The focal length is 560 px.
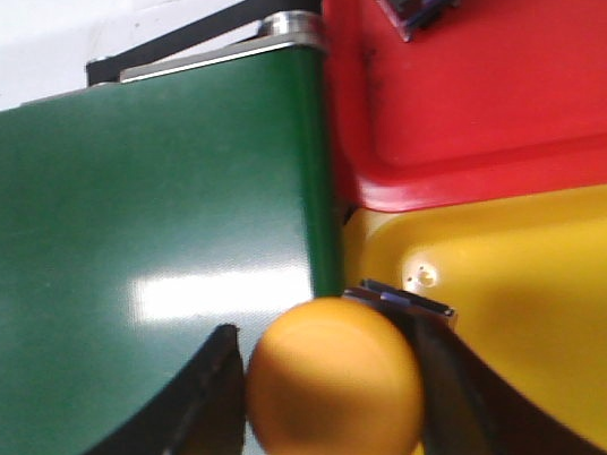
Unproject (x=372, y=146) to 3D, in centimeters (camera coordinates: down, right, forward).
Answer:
(-3.8, 3.2, 25.8)

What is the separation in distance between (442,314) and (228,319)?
4.02 inches

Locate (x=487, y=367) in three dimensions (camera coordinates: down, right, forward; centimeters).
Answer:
(2.3, 3.0, 9.1)

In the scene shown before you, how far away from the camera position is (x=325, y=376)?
10.8 cm

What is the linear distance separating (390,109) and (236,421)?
0.618 ft

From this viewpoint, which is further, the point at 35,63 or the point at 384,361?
the point at 35,63

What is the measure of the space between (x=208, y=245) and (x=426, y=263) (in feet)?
0.326

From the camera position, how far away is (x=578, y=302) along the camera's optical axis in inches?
9.18

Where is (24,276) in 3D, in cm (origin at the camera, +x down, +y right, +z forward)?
(1.9, -11.0, 22.7)

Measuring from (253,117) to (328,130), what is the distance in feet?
0.094

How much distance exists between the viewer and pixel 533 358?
0.236m

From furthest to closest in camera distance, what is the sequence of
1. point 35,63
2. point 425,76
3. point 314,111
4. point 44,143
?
point 35,63 > point 425,76 > point 44,143 > point 314,111

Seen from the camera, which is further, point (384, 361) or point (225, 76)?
point (225, 76)

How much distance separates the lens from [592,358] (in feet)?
0.755

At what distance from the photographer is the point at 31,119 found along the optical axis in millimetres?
233

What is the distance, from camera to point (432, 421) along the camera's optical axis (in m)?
0.102

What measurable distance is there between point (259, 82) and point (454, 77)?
0.323ft

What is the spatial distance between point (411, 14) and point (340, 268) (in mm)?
116

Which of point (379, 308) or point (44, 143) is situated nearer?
point (379, 308)

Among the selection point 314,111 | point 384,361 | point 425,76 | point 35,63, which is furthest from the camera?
point 35,63

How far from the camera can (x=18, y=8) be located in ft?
1.089

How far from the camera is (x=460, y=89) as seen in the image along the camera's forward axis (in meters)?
0.252

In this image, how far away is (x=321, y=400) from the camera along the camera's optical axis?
108 mm
